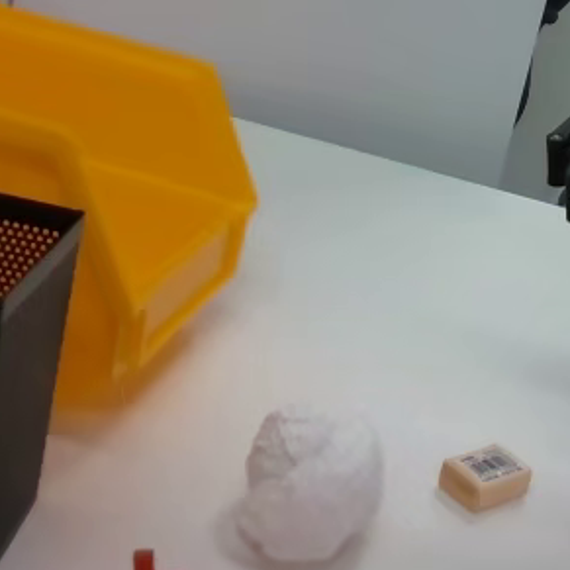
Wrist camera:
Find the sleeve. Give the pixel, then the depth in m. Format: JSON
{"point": null, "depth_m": null}
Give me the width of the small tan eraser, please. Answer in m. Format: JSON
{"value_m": 0.024}
